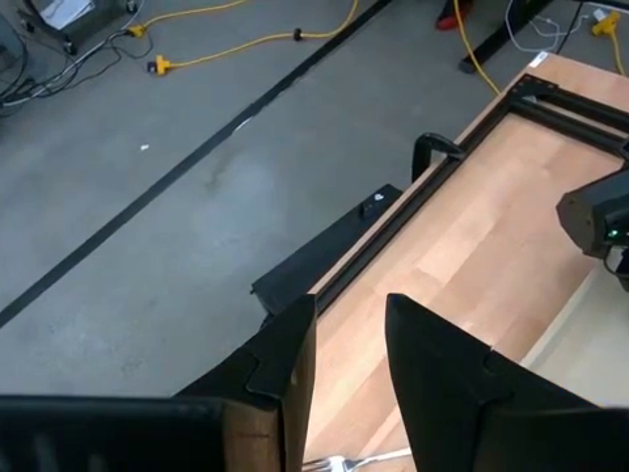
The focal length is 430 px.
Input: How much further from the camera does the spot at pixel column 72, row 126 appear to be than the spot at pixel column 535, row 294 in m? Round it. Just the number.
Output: 1.7
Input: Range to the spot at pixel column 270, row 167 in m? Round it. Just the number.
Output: 1.9
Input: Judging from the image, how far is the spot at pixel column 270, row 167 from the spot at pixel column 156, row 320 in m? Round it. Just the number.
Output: 0.8
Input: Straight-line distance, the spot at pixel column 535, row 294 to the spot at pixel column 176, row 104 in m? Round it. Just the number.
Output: 2.2
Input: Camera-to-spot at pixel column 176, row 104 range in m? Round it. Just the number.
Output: 2.3
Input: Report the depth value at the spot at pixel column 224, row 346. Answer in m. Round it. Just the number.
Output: 1.5
